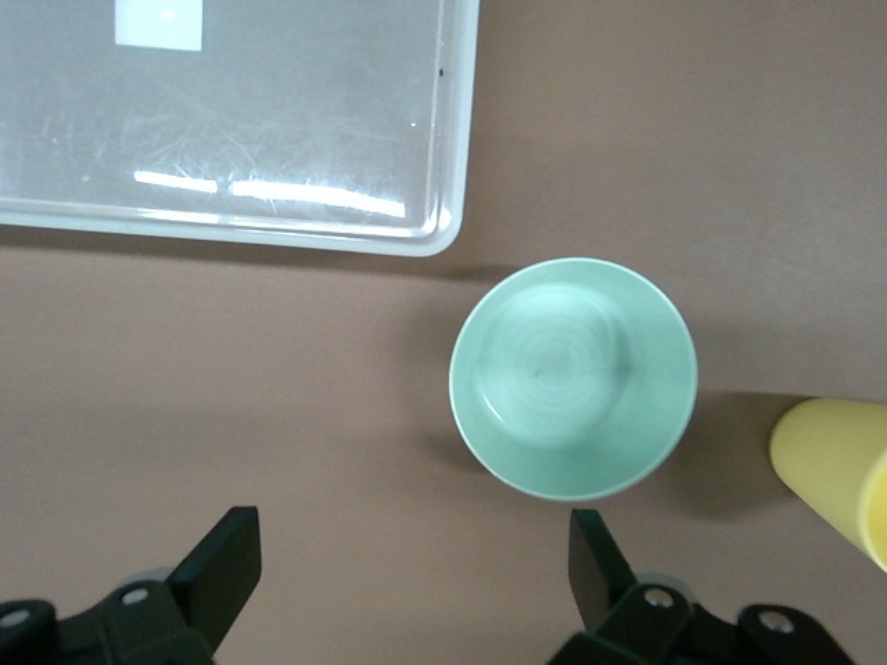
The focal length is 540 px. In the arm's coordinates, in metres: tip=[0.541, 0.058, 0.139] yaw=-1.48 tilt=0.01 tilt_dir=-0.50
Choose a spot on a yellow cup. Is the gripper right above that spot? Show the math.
Yellow cup: pixel (832, 466)
Going straight down, the gripper lands at: (428, 428)
Offset right in the image ~ 0.192 m
Offset up in the image ~ -0.007 m
Image right, in the arm's axes = (cos(yaw), sin(yaw)) = (cos(-1.48), sin(-1.48)) = (0.091, -0.996)
Image up, in the arm's axes = (-sin(yaw), cos(yaw)) = (0.996, 0.091)
Move = offset right * image right + offset up * image up = 0.192 * (0.091, -0.996) + (-0.007) * (0.996, 0.091) = (0.011, -0.192) m
Goal = tip + move = (0.541, 0.058) + (0.011, -0.192) = (0.552, -0.134) m
Distance to move = sqrt(0.011**2 + (-0.192)**2) = 0.192 m
Lined up (within 0.02 m)? 0.192 >= 0.02, so no
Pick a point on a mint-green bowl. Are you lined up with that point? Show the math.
Mint-green bowl: pixel (574, 378)
Going straight down, the gripper lands at: (428, 428)
Offset right in the image ~ 0.083 m
Offset up in the image ~ 0.028 m
Image right, in the arm's axes = (cos(yaw), sin(yaw)) = (cos(-1.48), sin(-1.48)) = (0.091, -0.996)
Image up, in the arm's axes = (-sin(yaw), cos(yaw)) = (0.996, 0.091)
Move = offset right * image right + offset up * image up = 0.083 * (0.091, -0.996) + 0.028 * (0.996, 0.091) = (0.035, -0.080) m
Goal = tip + move = (0.541, 0.058) + (0.035, -0.080) = (0.576, -0.022) m
Distance to move = sqrt(0.035**2 + (-0.080)**2) = 0.087 m
Lined up (within 0.02 m)? 0.087 >= 0.02, so no
